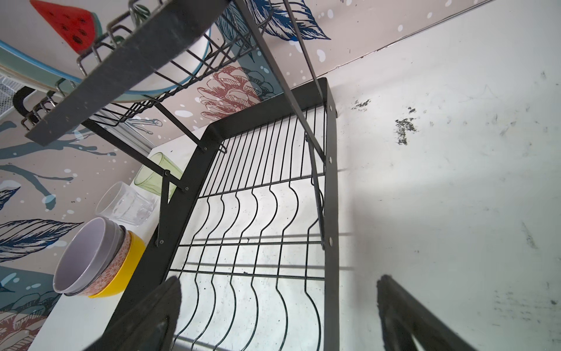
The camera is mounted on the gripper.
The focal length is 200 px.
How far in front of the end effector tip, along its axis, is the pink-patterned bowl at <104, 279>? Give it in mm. ~153 millimetres
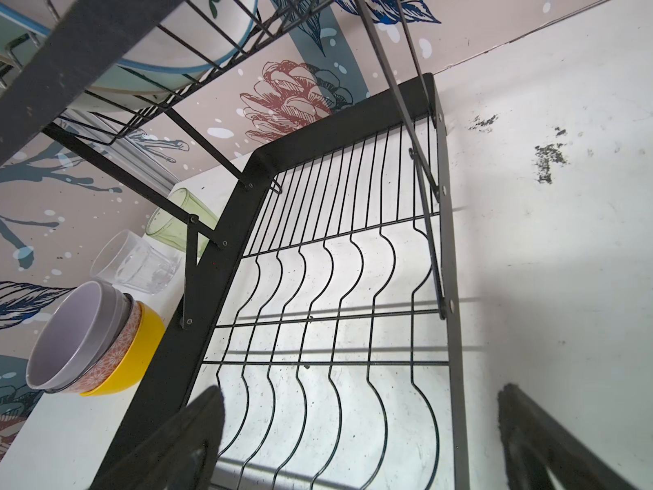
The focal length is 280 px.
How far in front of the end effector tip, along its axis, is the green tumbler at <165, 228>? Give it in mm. ~293 millimetres
